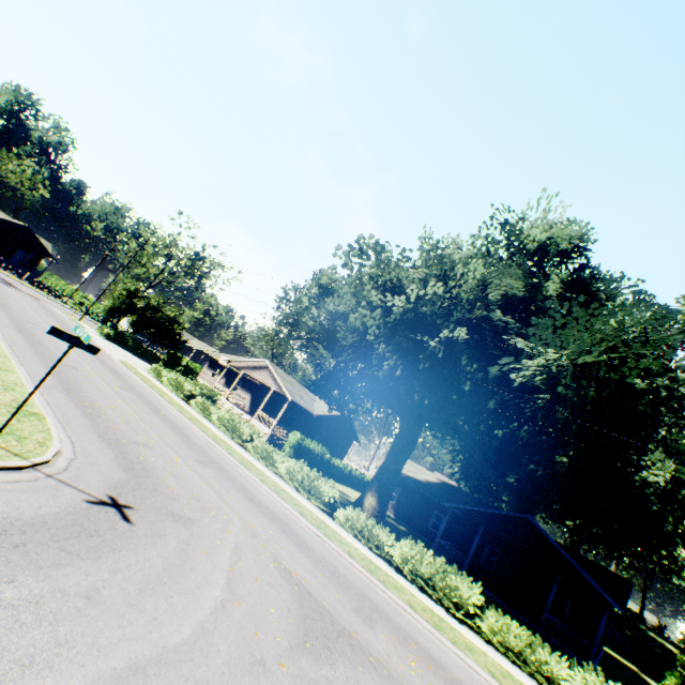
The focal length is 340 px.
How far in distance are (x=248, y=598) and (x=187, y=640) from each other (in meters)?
2.00

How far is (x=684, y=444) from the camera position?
33.2 meters

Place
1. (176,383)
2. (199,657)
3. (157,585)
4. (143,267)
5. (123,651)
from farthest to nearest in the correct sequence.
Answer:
(143,267) > (176,383) > (157,585) > (199,657) > (123,651)

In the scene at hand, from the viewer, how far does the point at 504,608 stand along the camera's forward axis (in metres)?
21.6

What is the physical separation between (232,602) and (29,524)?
3.54 meters

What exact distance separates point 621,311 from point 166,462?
55.5 ft

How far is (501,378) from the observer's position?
18.7 meters

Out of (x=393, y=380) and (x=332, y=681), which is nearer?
(x=332, y=681)

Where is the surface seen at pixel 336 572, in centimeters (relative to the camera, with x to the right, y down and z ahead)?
(-19, 722, 1077)

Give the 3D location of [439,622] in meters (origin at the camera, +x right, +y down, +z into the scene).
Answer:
(3.26, 9.41, 11.52)

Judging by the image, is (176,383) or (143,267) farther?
(143,267)

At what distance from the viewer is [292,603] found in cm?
745

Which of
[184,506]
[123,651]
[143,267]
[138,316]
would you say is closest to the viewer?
[123,651]

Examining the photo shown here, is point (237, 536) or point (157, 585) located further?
point (237, 536)

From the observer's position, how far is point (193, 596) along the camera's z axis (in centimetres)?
578

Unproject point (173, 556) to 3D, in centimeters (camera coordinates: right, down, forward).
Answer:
(-323, 409, 656)

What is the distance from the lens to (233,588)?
6.70 meters

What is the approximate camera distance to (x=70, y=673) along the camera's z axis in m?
3.56

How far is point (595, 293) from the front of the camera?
59.7 feet

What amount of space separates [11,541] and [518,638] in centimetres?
1534

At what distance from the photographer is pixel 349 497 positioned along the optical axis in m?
29.0

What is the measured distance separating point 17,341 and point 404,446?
20.6 meters

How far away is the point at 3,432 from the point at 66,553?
3.72 m
